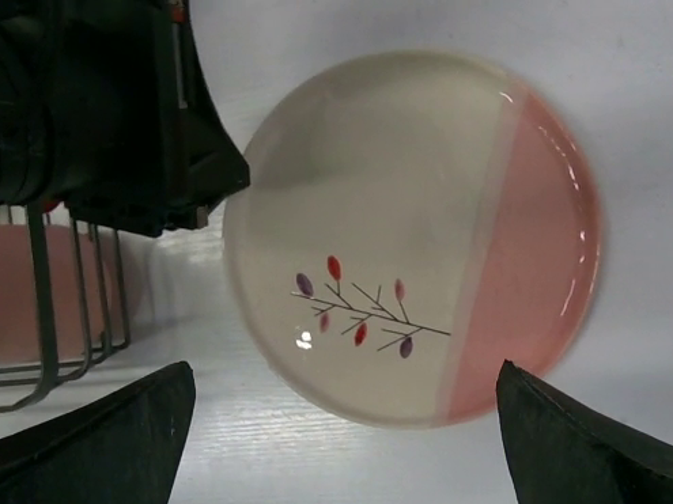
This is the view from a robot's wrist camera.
- Tell me the distance from the viewpoint to the dish rack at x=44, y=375.
- approx. 24.8 cm
- Tell me the distance from the viewpoint to the twig drawing.
- approx. 32.6 cm
- Relative to the hand, does the twig drawing fall on the left or right?
- right
